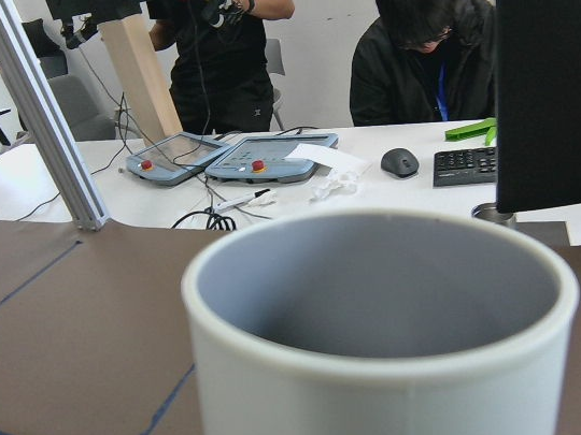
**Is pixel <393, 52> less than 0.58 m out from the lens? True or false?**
false

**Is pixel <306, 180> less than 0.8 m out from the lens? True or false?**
false

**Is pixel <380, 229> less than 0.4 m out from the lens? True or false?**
true

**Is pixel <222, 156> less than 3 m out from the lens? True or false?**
true

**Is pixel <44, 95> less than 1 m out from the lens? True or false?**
true

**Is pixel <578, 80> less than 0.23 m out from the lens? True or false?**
false

